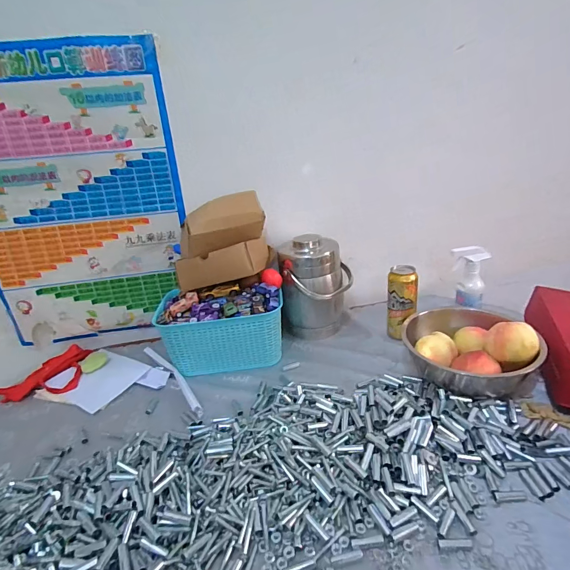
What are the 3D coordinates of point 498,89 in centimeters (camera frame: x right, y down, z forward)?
(54.6, -50.0, 91.7)

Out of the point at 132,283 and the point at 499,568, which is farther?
the point at 132,283

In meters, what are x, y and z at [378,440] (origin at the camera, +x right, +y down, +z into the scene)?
(0.139, 0.231, 0.536)

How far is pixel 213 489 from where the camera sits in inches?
19.90

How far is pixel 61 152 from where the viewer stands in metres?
0.793

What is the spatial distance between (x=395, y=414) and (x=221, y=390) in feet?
1.147

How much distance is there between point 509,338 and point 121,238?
2.786 feet

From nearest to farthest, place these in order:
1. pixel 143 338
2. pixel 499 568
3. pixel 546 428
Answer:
pixel 499 568, pixel 546 428, pixel 143 338

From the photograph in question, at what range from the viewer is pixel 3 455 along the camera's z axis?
2.106 feet

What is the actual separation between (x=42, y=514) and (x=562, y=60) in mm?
1416

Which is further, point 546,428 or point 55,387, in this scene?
point 55,387

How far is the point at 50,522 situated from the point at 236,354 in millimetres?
400

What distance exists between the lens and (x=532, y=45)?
87.4cm

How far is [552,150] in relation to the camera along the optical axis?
98.9cm

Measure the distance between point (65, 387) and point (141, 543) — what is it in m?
0.479

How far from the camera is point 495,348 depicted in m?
0.638

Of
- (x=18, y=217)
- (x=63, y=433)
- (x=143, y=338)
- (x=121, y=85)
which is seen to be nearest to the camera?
(x=63, y=433)

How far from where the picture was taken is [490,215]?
103.4cm

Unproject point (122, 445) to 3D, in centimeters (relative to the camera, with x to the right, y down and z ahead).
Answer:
(-28.1, 27.8, 62.2)

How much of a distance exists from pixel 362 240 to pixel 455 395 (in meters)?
0.506

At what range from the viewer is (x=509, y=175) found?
1011 millimetres

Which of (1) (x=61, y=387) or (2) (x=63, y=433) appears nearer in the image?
(2) (x=63, y=433)

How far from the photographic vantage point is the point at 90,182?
822 mm
